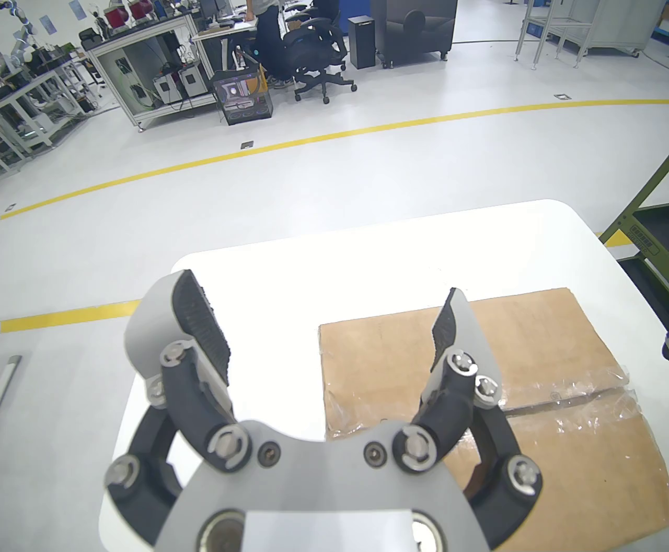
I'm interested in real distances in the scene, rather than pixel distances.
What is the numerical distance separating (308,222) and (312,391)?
1.252 metres

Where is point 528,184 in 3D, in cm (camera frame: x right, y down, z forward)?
(127.0, -58.6, 149.9)

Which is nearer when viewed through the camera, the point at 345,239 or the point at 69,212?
the point at 345,239

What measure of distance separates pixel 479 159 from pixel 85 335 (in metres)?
2.670

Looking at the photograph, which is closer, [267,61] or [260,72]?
[260,72]

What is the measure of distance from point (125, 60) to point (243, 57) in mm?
1222

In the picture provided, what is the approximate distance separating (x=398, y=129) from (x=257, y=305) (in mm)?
2112

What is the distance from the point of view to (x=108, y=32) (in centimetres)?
216.7

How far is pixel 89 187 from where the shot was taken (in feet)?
7.202

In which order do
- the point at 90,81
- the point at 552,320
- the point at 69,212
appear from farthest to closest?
1. the point at 90,81
2. the point at 69,212
3. the point at 552,320

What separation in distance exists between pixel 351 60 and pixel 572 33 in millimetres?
2599

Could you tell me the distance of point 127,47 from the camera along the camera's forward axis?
2238mm

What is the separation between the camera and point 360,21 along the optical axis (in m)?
2.632

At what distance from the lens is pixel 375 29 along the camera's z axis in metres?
2.694

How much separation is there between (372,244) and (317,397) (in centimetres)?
34.5

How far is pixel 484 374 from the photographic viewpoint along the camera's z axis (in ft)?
0.275

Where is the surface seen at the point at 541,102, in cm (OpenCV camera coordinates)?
(192.4, -156.8, 203.9)

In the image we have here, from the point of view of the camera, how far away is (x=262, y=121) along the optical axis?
7.942 ft

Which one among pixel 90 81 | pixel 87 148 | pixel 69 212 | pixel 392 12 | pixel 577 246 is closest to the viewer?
pixel 577 246

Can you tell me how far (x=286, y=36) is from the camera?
2.262 metres

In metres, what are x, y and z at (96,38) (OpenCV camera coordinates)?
(-2.377, -2.492, 2.245)

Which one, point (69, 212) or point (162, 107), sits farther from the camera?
point (162, 107)

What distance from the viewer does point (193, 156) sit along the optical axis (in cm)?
221.5
